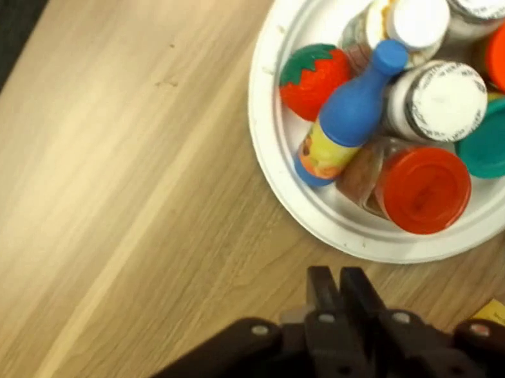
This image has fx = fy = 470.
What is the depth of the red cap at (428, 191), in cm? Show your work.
Physical size ≈ 4.5 cm
Edge pixels: (380, 176), (467, 204)
Size in pixels = √((467 - 380)² + (204 - 176)²) = 91 px
Distance from the camera = focal length · physical size / size in pixels = 470 · 4.5 / 91 = 23.2 cm
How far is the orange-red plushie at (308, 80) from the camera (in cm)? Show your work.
Physical size ≈ 4.4 cm
Edge pixels: (287, 107), (336, 47)
Size in pixels = √((336 - 287)² + (107 - 47)²) = 77 px
Distance from the camera = focal length · physical size / size in pixels = 470 · 4.4 / 77 = 26.9 cm
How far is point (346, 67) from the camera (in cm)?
28.2
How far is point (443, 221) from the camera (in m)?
0.235
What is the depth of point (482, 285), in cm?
36.2
